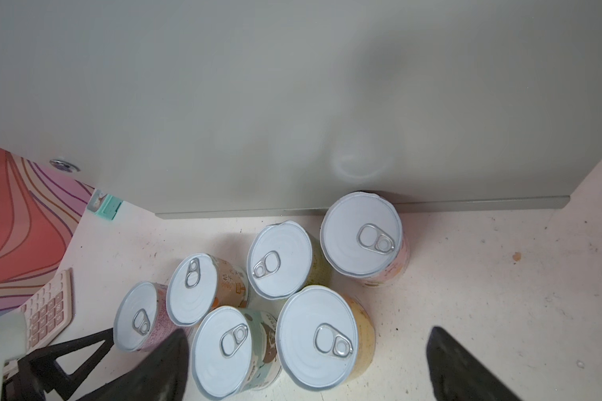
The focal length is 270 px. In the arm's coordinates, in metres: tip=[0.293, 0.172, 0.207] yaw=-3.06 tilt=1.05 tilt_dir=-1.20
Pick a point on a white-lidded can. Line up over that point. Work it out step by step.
White-lidded can: at (364, 245)
Going straight down, the gripper lands at: (393, 348)
Gap right in the image ≈ -0.002 m
Gap up in the image ≈ 0.074 m
Image right, in the arm's axes = (cos(yaw), sin(yaw)) = (cos(-3.06), sin(-3.06)) = (-0.997, -0.082)
Image up, in the arm's axes = (-sin(yaw), cos(yaw)) = (0.082, -0.997)
Move = gap right × image right + gap up × image up = -0.002 × (-0.997, -0.082) + 0.074 × (0.082, -0.997) = (0.008, -0.074) m
Goal = tip + move = (0.293, 0.172) + (0.008, -0.074) = (0.301, 0.098) m
Distance to move = √(0.008² + (-0.074)²) = 0.074 m
Lined up before moving (within 0.02 m)? 0.074 ≥ 0.02, so no
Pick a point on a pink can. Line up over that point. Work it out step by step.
Pink can: at (142, 325)
Going straight down, the gripper lands at: (393, 348)
Gap right in the image ≈ -0.272 m
Gap up in the image ≈ 0.024 m
Image right, in the arm's axes = (cos(yaw), sin(yaw)) = (cos(-3.06), sin(-3.06)) = (-0.997, -0.082)
Image up, in the arm's axes = (-sin(yaw), cos(yaw)) = (0.082, -0.997)
Move = gap right × image right + gap up × image up = -0.272 × (-0.997, -0.082) + 0.024 × (0.082, -0.997) = (0.273, -0.002) m
Goal = tip + move = (0.293, 0.172) + (0.273, -0.002) = (0.566, 0.170) m
Distance to move = √(0.273² + (-0.002)²) = 0.273 m
Lined up before moving (within 0.02 m)? 0.273 ≥ 0.02, so no
